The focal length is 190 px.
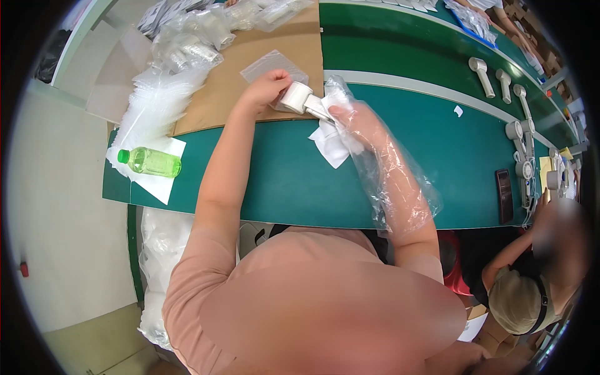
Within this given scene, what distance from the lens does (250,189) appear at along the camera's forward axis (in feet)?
1.476

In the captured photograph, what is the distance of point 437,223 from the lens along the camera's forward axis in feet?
1.188

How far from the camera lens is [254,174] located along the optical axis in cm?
45.4

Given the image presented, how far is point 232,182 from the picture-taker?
34.2 cm

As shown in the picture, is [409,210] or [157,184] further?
[157,184]

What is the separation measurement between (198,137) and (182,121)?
0.090 meters

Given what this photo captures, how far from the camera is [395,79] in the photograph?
1.240 ft

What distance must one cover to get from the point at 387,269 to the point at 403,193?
0.136m

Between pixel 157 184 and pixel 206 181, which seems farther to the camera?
pixel 157 184

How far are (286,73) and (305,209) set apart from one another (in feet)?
0.992

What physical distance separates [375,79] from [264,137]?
313 mm

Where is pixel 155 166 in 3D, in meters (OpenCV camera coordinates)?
(-0.358, -0.070, 0.367)

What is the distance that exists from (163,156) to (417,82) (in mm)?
691

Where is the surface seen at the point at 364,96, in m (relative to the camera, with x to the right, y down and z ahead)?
(0.149, -0.229, 0.389)

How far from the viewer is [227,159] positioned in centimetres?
32.9

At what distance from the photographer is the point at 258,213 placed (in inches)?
16.94

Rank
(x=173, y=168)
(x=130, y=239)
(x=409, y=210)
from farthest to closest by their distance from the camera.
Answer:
(x=130, y=239) → (x=173, y=168) → (x=409, y=210)

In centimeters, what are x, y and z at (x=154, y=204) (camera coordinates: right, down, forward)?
(-48.0, 3.2, 49.2)

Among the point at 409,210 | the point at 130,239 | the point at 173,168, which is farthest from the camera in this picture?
the point at 130,239

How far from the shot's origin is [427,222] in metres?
0.301

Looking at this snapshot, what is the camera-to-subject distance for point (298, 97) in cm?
35.1

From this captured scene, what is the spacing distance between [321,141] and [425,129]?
10.33 inches
